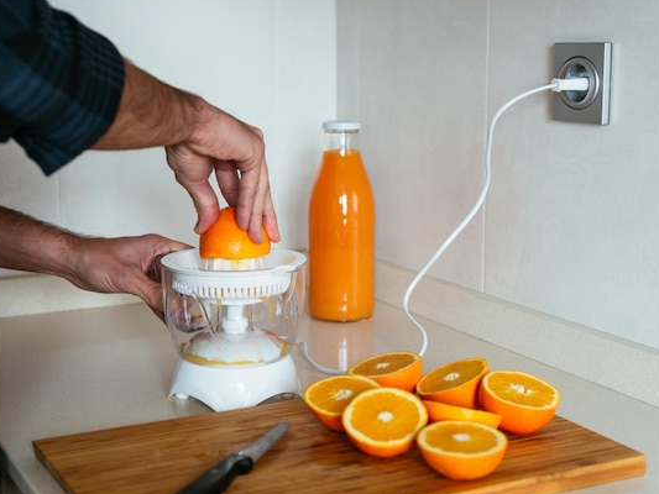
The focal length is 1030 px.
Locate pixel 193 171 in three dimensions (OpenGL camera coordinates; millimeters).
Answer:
(-151, 84, -1139)

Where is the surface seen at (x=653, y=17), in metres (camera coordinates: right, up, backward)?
(0.36, 0.26, -1.15)

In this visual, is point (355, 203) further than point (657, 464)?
Yes

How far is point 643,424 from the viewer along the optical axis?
3.72ft

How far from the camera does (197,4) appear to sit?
1.74 m

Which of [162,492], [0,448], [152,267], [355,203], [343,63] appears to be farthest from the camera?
[343,63]

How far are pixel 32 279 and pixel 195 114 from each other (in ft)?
2.56

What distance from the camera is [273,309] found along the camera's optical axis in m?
1.24

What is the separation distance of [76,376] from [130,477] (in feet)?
1.39

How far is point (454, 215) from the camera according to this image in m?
1.54

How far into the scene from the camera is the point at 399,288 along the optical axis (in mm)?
1688

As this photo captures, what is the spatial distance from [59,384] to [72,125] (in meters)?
0.56

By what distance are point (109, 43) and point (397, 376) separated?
1.55 feet

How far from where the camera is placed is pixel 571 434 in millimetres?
1040

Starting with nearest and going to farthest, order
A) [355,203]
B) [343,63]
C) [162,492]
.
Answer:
1. [162,492]
2. [355,203]
3. [343,63]

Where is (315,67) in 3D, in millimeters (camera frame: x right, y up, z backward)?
(-25, 326, -1861)

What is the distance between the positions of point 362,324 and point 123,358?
0.38 meters

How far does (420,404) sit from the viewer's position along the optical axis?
1004 mm

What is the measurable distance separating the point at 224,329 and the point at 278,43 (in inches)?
30.4

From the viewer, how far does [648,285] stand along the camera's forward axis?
1.20m

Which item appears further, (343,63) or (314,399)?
(343,63)

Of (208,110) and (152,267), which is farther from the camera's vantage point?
(152,267)

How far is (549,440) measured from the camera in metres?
1.02
